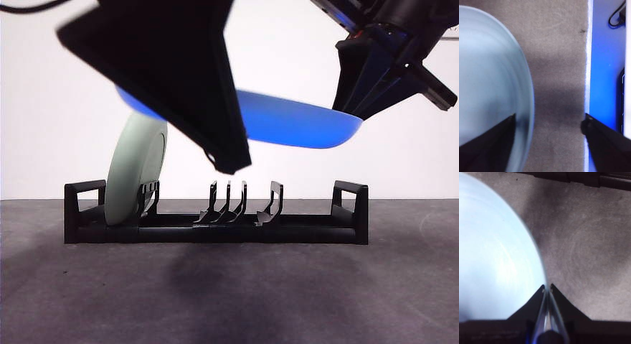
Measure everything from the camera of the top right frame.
Which vertical adjustment, up or down in the camera picture, aims the jaws straight at the pale plate @ column 472, row 82? up
How far to go forward till I'm level with the pale plate @ column 472, row 82? Measure in meters. Round it. Digits only. 0.04
Sideways adjustment for the pale plate @ column 472, row 82? Measure in meters. Round it. Digits only. Positive means right. -0.08
